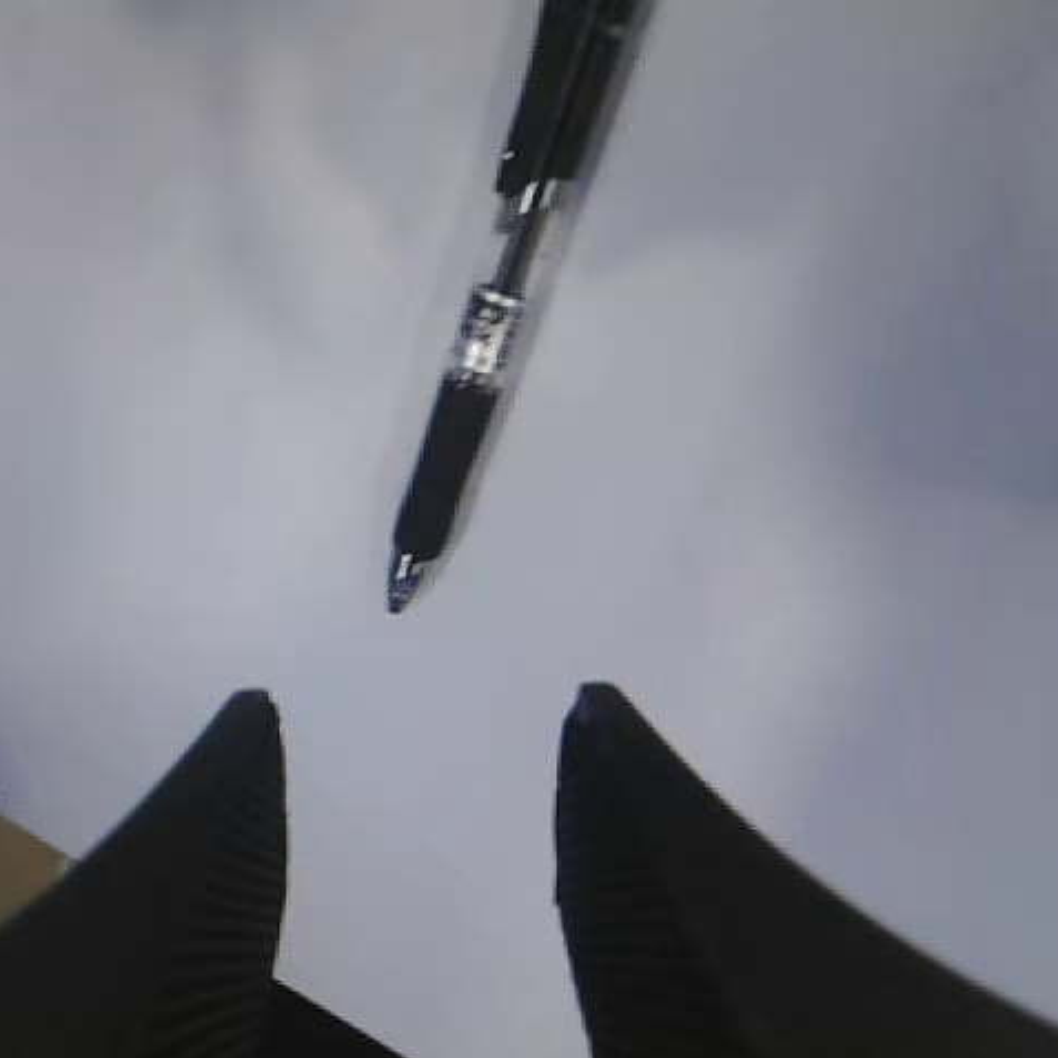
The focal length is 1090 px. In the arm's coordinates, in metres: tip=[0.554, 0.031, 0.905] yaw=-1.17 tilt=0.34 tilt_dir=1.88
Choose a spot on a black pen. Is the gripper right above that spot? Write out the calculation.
Black pen: pixel (580, 45)
Spot straight below the gripper: (584, 417)
Offset right in the picture ≈ -0.005 m
Offset up in the picture ≈ 0.068 m
Picture right, in the arm's axes = (cos(yaw), sin(yaw)) = (cos(-1.17), sin(-1.17)) = (0.390, -0.921)
Picture up, in the arm's axes = (-sin(yaw), cos(yaw)) = (0.921, 0.390)
Move = offset right × picture right + offset up × picture up = -0.005 × (0.390, -0.921) + 0.068 × (0.921, 0.390) = (0.061, 0.031) m
Goal = tip + move = (0.554, 0.031) + (0.061, 0.031) = (0.615, 0.062) m
Length of the move = √(0.061² + 0.031²) = 0.068 m
Lined up (within 0.02 m)? 0.068 ≥ 0.02, so no
